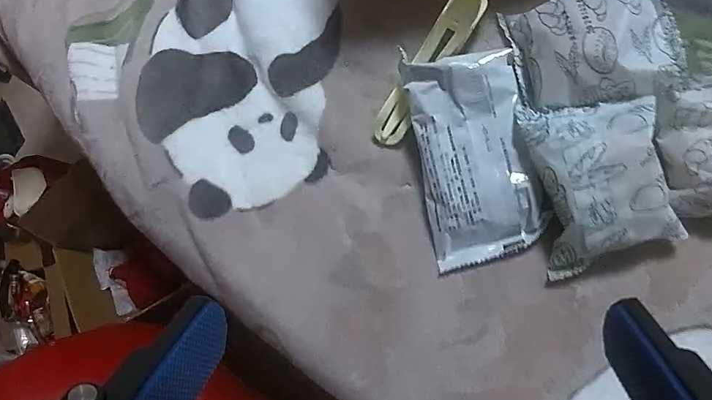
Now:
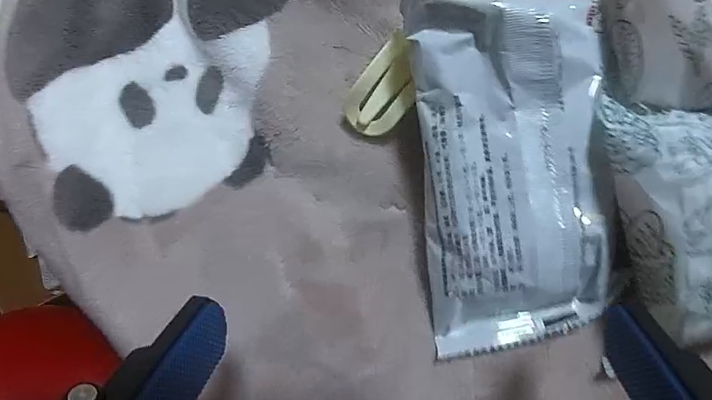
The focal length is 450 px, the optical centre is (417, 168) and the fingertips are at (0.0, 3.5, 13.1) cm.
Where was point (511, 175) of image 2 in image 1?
[468, 157]
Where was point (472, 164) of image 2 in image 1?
[445, 152]
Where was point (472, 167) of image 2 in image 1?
[445, 154]
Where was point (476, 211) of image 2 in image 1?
[449, 178]
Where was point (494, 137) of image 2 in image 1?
[456, 136]
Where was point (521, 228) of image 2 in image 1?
[477, 186]
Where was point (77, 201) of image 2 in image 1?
[207, 201]
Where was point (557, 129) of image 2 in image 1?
[492, 128]
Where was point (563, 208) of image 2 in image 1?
[501, 173]
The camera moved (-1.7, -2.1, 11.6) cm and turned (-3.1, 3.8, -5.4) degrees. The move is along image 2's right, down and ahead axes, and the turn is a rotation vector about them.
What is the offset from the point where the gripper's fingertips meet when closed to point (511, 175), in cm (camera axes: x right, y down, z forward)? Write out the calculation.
Same point in image 1: (468, 157)
Lens distortion: small
With the camera's turn undone = (468, 157) rotated by (3.1, -3.8, 5.4) degrees = (440, 136)
Shift in x = 440 - 511 = -71 px
Pixels from centre = 440 - 417 = 23 px
Depth = (focal length * move right - pixels from centre * move ahead) / shift = (450 * (-1.7) - 23 * 11.6) / (-71) = (-765 - 266.8) / (-71) = -1031.8 / (-71) = 14.5 cm
Right of the camera = (x - centre x) * depth / focal length = (511 - 417) * 14.5 / 450 = 3.0 cm
Down from the camera = (y - centre y) * depth / focal length = (175 - 168) * 14.5 / 450 = 0.2 cm
Offset = (right, down, depth) - fingertips = (3.0, 0.2, 14.5) - (0.0, 3.5, 13.1) = (3.0, -3.3, 1.4) cm
Between the fingers? no
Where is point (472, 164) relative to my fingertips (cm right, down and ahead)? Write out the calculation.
Same point in image 1: (445, 152)
Lens distortion: small
With the camera's turn undone = (445, 152) rotated by (3.1, -3.8, 5.4) degrees = (418, 129)
Shift in x = 418 - 472 = -54 px
Pixels from centre = 418 - 417 = 1 px
Depth = (focal length * move right - pixels from centre * move ahead) / shift = (450 * (-1.7) - 1 * 11.6) / (-54) = (-765 - 11.6) / (-54) = -776.6 / (-54) = 14.4 cm
Right of the camera = (x - centre x) * depth / focal length = (472 - 417) * 14.4 / 450 = 1.8 cm
Down from the camera = (y - centre y) * depth / focal length = (164 - 168) * 14.4 / 450 = -0.1 cm
Offset = (right, down, depth) - fingertips = (1.8, -0.1, 14.4) - (0.0, 3.5, 13.1) = (1.8, -3.6, 1.3) cm
Between the fingers? no
